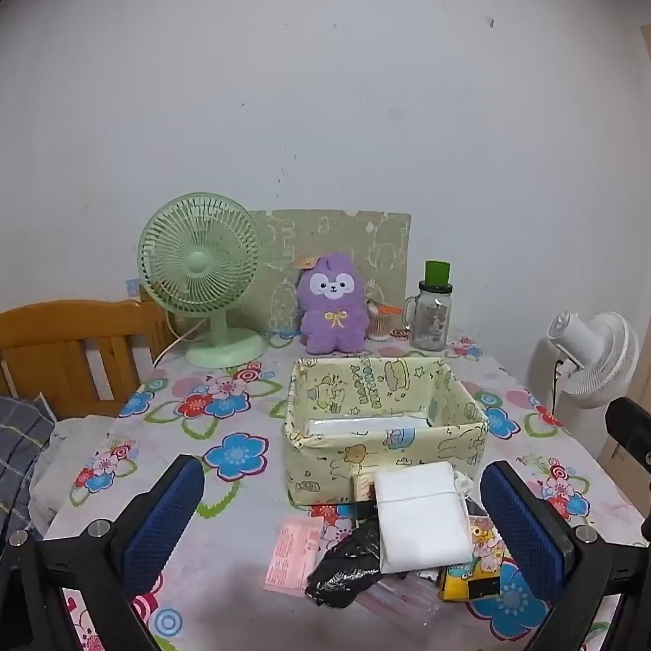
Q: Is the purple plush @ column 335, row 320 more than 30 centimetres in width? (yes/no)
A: No.
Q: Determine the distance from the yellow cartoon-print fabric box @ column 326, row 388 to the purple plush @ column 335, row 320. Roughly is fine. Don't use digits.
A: Twenty-five centimetres.
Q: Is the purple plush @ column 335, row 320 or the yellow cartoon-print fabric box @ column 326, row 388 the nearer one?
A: The yellow cartoon-print fabric box.
